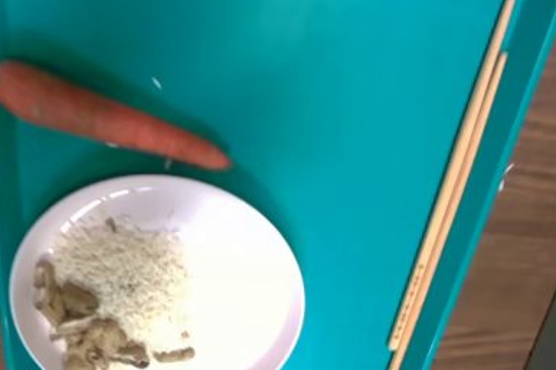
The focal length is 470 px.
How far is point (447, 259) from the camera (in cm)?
31.7
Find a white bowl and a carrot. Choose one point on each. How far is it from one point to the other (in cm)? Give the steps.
White bowl: pixel (241, 265), depth: about 30.6 cm
Carrot: pixel (39, 98), depth: about 23.3 cm
Difference across the image: about 13.3 cm
Depth difference = 30.6 - 23.3 = 7.3 cm
Straight-line distance = sqrt(difference across the image^2 + depth difference^2) = sqrt(13.3^2 + 7.3^2) = 15.2 cm
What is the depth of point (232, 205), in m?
0.278
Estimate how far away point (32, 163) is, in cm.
27.5
